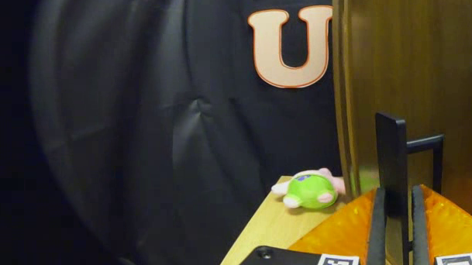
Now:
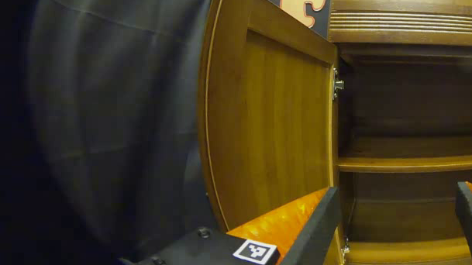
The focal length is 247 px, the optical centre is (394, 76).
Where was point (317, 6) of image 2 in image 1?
out of view
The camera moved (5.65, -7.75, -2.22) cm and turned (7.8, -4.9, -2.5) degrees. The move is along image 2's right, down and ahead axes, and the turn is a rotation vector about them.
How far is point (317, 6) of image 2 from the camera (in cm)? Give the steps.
Same point in image 1: out of view, so can't triangulate
Estimated depth ≈ 92.3 cm
